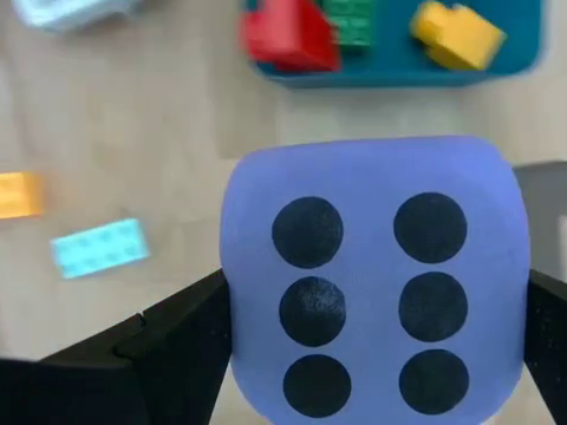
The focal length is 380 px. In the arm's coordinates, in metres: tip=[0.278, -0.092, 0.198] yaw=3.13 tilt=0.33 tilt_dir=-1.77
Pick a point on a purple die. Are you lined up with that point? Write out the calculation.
Purple die: at (375, 241)
Going straight down, the gripper lands at: (370, 279)
Gap right in the image ≈ -0.002 m
Gap up in the image ≈ 0.013 m
Image right, in the arm's axes = (cos(yaw), sin(yaw)) = (cos(3.13), sin(3.13)) = (-1.000, 0.012)
Image up, in the arm's axes = (-sin(yaw), cos(yaw)) = (-0.012, -1.000)
Move = gap right × image right + gap up × image up = -0.002 × (-1.000, 0.012) + 0.013 × (-0.012, -1.000) = (0.002, -0.013) m
New position = tip + move = (0.278, -0.092) + (0.002, -0.013) = (0.280, -0.105) m
Distance to move = √(0.002² + (-0.013)²) = 0.013 m
Lined up (within 0.02 m)? 0.013 < 0.02, so yes
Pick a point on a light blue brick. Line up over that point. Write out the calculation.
Light blue brick: at (99, 248)
Going straight down, the gripper lands at: (370, 279)
Gap right in the image ≈ -0.175 m
Gap up in the image ≈ -0.014 m (as if seen from straight overhead; perspective puts the point's pixel above the landing spot)
Image right, in the arm's axes = (cos(yaw), sin(yaw)) = (cos(3.13), sin(3.13)) = (-1.000, 0.012)
Image up, in the arm's axes = (-sin(yaw), cos(yaw)) = (-0.012, -1.000)
Move = gap right × image right + gap up × image up = -0.175 × (-1.000, 0.012) + (-0.014) × (-0.012, -1.000) = (0.175, 0.012) m
New position = tip + move = (0.278, -0.092) + (0.175, 0.012) = (0.453, -0.080) m
Distance to move = √(0.175² + 0.012²) = 0.175 m
Lined up before moving (within 0.02 m)? 0.175 ≥ 0.02, so no
